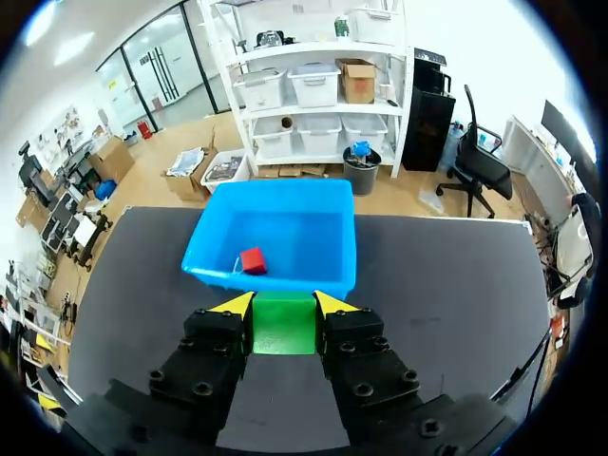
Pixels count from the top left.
Question: Guess how far the surface at (x=259, y=99) is from the lens.
1. 1059 millimetres
2. 1936 millimetres
Answer: 1. 1059 millimetres

Question: What's the depth to the green cube located at (x=283, y=324)?
1. 93 millimetres
2. 177 millimetres
Answer: 1. 93 millimetres

Question: Depth estimate for the surface at (x=141, y=162), please.
1. 3971 millimetres
2. 2290 millimetres
3. 6888 millimetres
4. 1320 millimetres
Answer: 2. 2290 millimetres

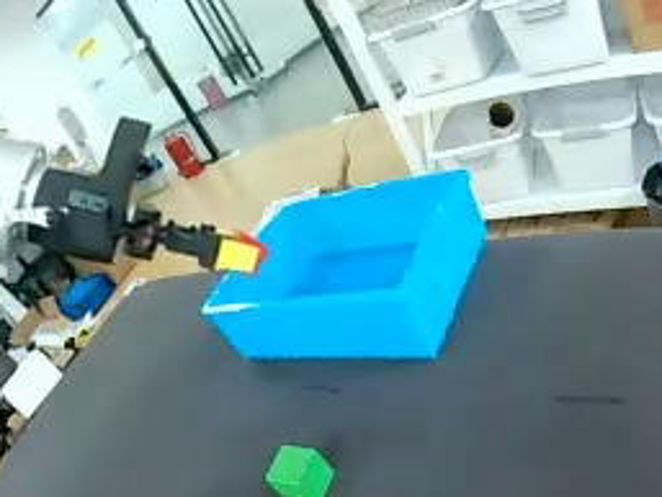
Question: Guess how far the blue box located at (x=351, y=271) is from the lens.
1. 1197 millimetres
2. 566 millimetres
Answer: 2. 566 millimetres

Question: What's the depth to the surface at (x=292, y=142)?
1. 3774 millimetres
2. 13981 millimetres
3. 26909 millimetres
4. 7264 millimetres
Answer: 1. 3774 millimetres

Question: Depth estimate for the surface at (x=506, y=142), please.
1. 1499 millimetres
2. 4354 millimetres
3. 2555 millimetres
Answer: 1. 1499 millimetres

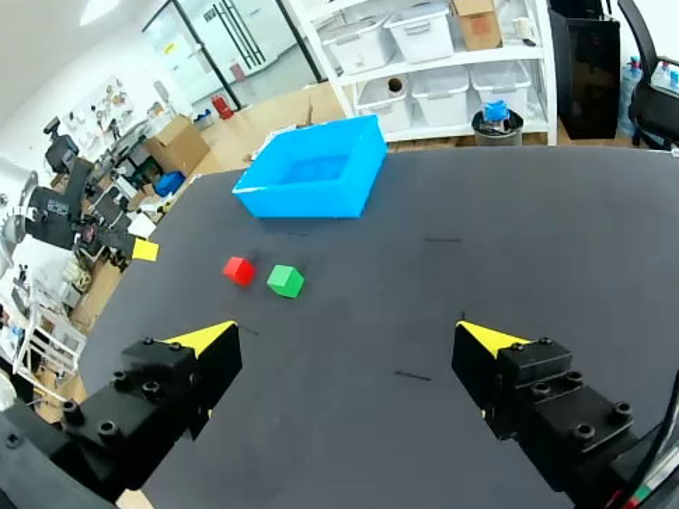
Question: Guess how far the blue box located at (x=316, y=170) is from the lens.
1. 1060 millimetres
2. 272 millimetres
3. 537 millimetres
4. 2091 millimetres
Answer: 3. 537 millimetres

Question: What's the depth to the surface at (x=316, y=150)?
1. 542 millimetres
2. 956 millimetres
Answer: 1. 542 millimetres

Question: Depth estimate for the surface at (x=111, y=181), please.
1. 3002 millimetres
2. 10454 millimetres
3. 5602 millimetres
4. 19509 millimetres
Answer: 1. 3002 millimetres

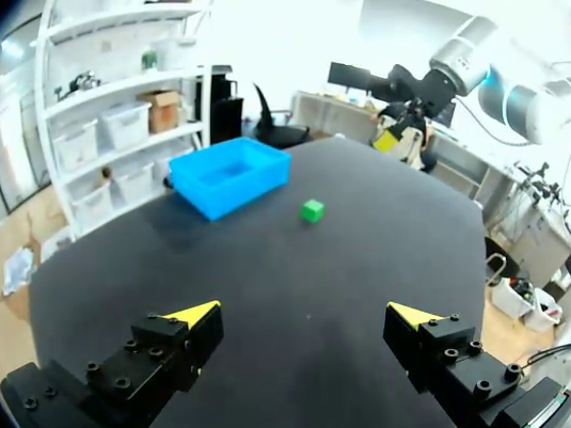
Question: Guess how far the green cube located at (x=314, y=210) is from the lens.
1. 422 millimetres
2. 111 millimetres
3. 57 millimetres
4. 216 millimetres
Answer: 1. 422 millimetres

Question: What's the depth to the surface at (x=211, y=72)?
1. 1540 millimetres
2. 721 millimetres
3. 3290 millimetres
4. 337 millimetres
Answer: 1. 1540 millimetres

Question: Depth estimate for the surface at (x=179, y=115), please.
1. 2879 millimetres
2. 692 millimetres
3. 1412 millimetres
4. 5873 millimetres
Answer: 3. 1412 millimetres

